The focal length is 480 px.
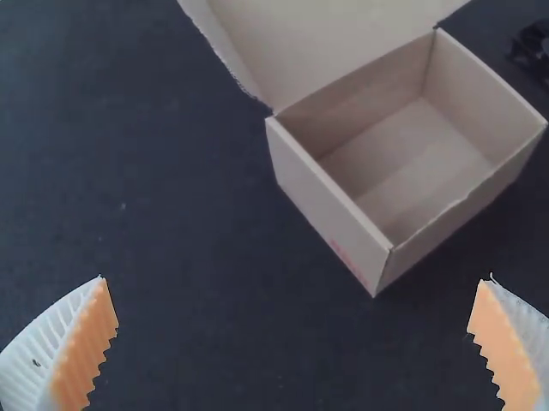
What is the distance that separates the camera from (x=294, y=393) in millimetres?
316

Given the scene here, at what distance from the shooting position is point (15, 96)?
0.47 m

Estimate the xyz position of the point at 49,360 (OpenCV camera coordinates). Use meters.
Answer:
(-0.055, 0.033, 0.088)

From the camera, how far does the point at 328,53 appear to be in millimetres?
315

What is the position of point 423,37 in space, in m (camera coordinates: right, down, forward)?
(0.105, -0.146, 0.353)

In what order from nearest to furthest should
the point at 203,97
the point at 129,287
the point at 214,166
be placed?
the point at 129,287 → the point at 214,166 → the point at 203,97

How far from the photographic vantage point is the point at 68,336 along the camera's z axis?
0.315 ft

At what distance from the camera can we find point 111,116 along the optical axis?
44.2 cm

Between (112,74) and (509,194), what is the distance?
0.43 meters

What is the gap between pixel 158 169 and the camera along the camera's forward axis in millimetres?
408

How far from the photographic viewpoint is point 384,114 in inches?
16.17

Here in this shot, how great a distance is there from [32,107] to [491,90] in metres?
0.48

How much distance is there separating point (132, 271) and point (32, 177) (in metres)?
0.17

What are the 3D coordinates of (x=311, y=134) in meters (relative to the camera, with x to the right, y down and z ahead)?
(0.012, -0.060, 0.357)

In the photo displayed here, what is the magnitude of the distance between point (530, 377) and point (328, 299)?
0.27 metres

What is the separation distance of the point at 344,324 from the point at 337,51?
19.7 cm

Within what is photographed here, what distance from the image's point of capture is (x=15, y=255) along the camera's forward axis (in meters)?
0.37

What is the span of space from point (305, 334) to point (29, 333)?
0.850ft

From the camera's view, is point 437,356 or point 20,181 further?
point 20,181

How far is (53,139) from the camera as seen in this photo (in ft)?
1.42

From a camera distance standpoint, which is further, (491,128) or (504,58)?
(504,58)

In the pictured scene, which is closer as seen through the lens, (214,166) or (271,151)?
(271,151)

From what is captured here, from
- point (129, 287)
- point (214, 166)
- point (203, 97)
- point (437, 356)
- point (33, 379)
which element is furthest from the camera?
point (203, 97)
